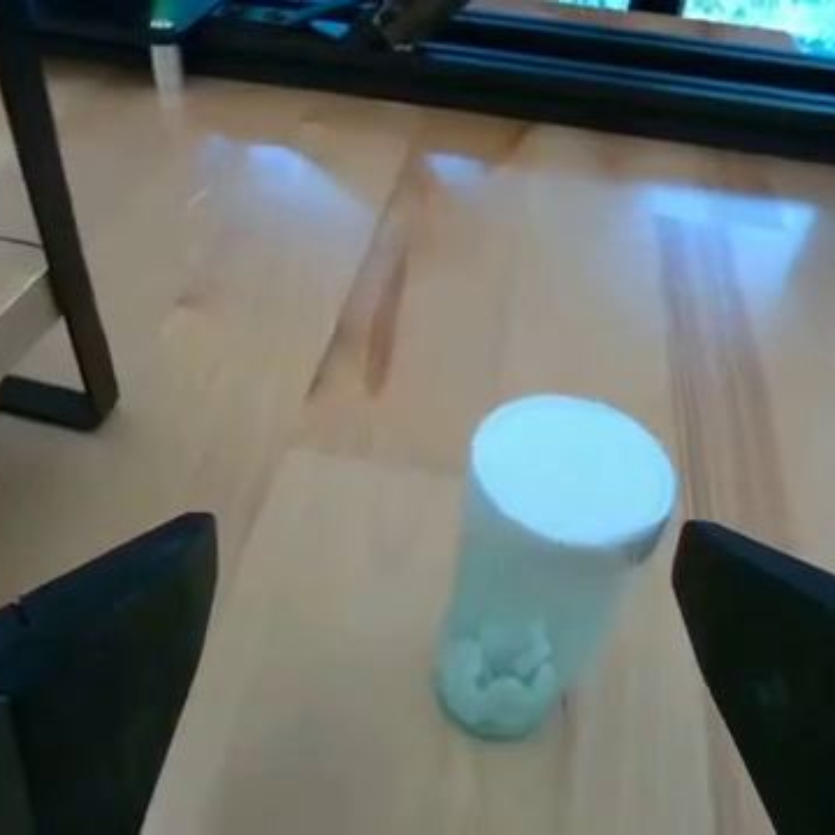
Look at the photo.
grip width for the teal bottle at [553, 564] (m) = 0.023
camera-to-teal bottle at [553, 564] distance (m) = 0.094
